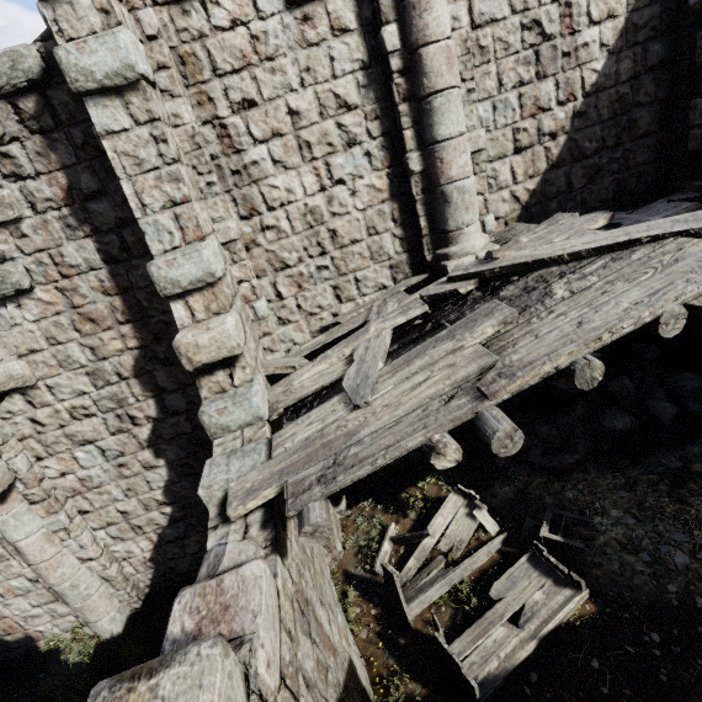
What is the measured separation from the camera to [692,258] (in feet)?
12.5

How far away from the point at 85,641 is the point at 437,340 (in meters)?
10.4

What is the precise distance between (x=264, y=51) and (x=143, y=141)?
2.33m

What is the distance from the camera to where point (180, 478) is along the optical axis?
804 cm

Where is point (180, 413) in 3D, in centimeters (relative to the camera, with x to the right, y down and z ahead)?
(-324, 120, 757)

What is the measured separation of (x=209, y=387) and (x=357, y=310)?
9.63 feet

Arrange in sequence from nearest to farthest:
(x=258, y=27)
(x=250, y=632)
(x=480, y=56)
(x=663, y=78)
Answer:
(x=250, y=632) → (x=258, y=27) → (x=480, y=56) → (x=663, y=78)

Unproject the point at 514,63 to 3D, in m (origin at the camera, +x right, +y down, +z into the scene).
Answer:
(2.65, -4.64, 6.48)

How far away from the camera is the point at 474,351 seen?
4176 mm

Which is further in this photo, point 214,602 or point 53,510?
point 53,510

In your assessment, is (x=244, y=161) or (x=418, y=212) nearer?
(x=244, y=161)

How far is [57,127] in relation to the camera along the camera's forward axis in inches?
230

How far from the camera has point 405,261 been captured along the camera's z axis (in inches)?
287

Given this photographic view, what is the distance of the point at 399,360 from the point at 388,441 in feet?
4.25

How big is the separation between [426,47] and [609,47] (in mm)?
3375

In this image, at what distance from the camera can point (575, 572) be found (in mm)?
6029

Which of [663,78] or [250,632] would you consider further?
[663,78]

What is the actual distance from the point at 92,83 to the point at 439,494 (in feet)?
28.1

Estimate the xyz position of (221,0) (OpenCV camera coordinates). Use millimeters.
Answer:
(-1772, -4802, 5660)

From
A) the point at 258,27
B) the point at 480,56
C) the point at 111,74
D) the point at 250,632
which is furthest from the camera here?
the point at 480,56

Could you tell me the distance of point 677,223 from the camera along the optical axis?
442cm

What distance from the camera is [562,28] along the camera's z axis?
252 inches

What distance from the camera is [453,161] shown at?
245 inches
